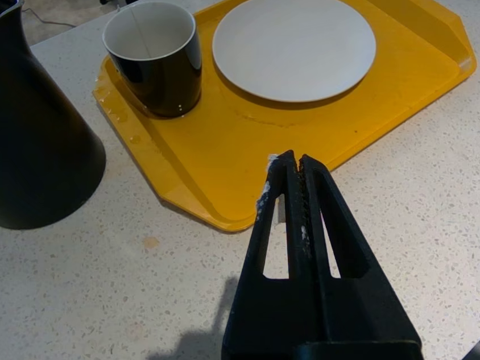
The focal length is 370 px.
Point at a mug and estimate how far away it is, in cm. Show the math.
Pixel: (150, 32)
Opposite edges: (144, 2), (165, 117)
Size in pixels = sqrt((165 - 144)**2 + (117 - 2)**2) = 117 px
Real size ~ 12.2 cm
Distance from the camera = focal length * real size / size in pixels = 370 * 12.2 / 117 = 38.6 cm
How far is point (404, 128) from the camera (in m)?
0.432
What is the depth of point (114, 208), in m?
0.387
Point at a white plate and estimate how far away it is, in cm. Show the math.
Pixel: (294, 41)
Opposite edges: (212, 46), (375, 46)
Size in pixels = 375 - 212 = 163 px
Real size ~ 21.0 cm
Distance from the camera = focal length * real size / size in pixels = 370 * 21.0 / 163 = 47.7 cm
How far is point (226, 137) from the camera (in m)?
0.427
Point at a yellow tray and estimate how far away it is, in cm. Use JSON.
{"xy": [201, 152], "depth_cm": 41.6}
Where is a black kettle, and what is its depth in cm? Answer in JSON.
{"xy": [1, 148], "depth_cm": 29.6}
